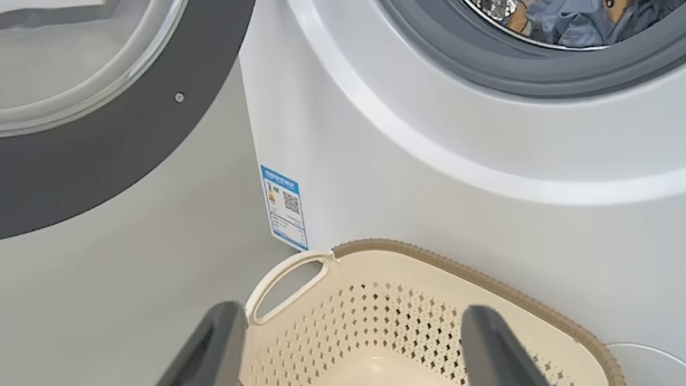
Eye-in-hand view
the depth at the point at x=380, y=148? Around 50.3 centimetres.
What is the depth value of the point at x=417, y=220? Around 51.7 centimetres.
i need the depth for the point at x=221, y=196 Around 83.4 centimetres.
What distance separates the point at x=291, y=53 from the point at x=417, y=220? Around 19.9 centimetres.
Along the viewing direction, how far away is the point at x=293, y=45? Around 51.7 centimetres.
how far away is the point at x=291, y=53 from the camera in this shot Around 52.5 centimetres.
